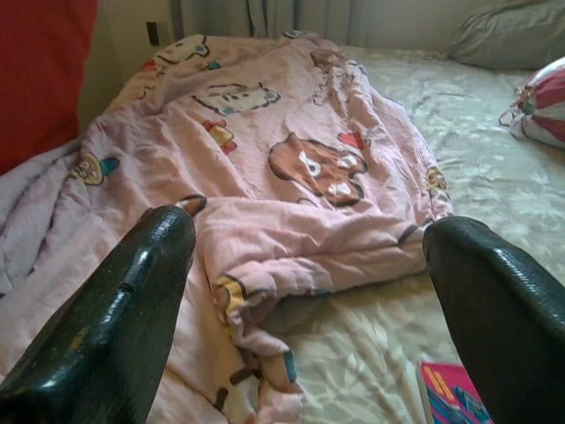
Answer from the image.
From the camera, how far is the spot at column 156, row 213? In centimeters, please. In this image, the depth of the spot at column 156, row 213 is roughly 9.4 centimeters.
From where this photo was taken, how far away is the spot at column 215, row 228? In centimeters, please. The spot at column 215, row 228 has a depth from the camera of 43.3 centimeters.
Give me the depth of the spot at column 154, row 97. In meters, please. Seen from the camera, the spot at column 154, row 97 lies at a depth of 0.824 meters.
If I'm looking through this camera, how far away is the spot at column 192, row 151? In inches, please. From where the picture was taken, the spot at column 192, row 151 is about 26.8 inches away.
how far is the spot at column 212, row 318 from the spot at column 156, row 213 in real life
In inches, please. A string stretched from the spot at column 156, row 213 to the spot at column 212, row 318 would measure 11.4 inches.
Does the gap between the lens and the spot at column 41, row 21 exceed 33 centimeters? Yes.
